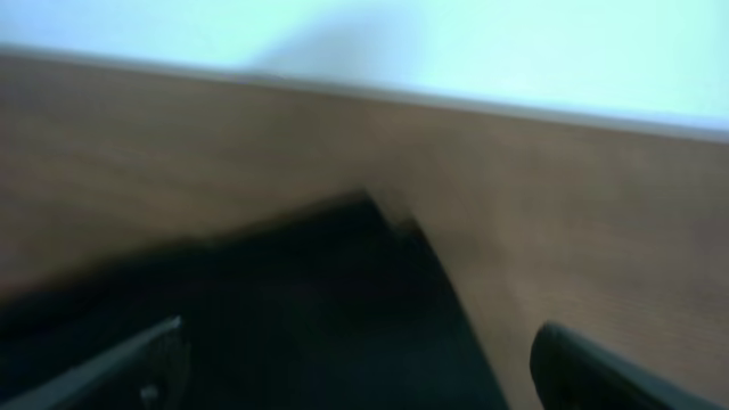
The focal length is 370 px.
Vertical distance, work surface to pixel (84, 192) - 0.000 meters
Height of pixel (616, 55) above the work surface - 0.059 meters
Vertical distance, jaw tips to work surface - 0.122 meters
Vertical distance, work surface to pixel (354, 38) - 0.057 meters
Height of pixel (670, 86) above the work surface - 0.040 meters
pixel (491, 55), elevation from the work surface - 0.052 meters
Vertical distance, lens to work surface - 0.220 meters
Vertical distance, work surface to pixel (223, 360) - 0.000 meters
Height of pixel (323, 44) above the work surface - 0.051 meters
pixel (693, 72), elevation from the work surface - 0.051 meters
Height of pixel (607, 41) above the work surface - 0.067 meters
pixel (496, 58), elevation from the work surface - 0.050 meters
